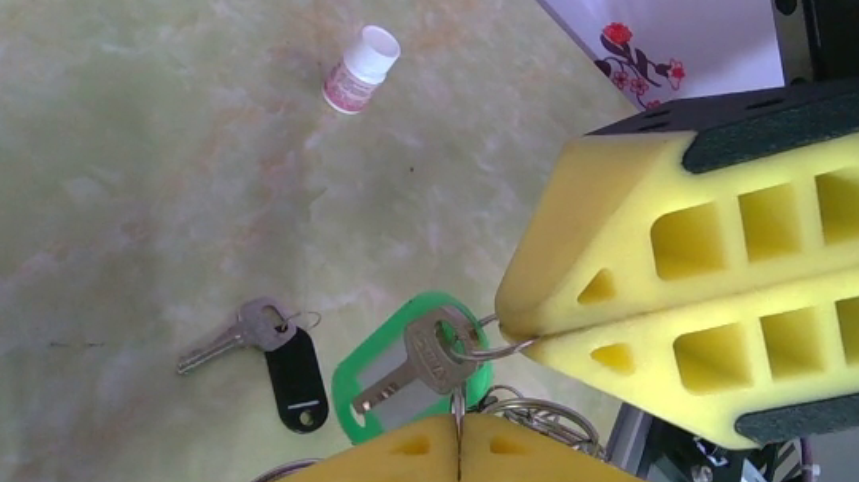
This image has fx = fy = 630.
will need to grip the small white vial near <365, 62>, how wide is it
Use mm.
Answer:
25
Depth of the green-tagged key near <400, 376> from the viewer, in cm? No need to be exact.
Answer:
11
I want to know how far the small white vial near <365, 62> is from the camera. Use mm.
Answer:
359
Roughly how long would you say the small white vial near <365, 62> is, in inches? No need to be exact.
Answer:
2
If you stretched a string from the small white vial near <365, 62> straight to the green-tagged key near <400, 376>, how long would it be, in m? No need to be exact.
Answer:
0.28
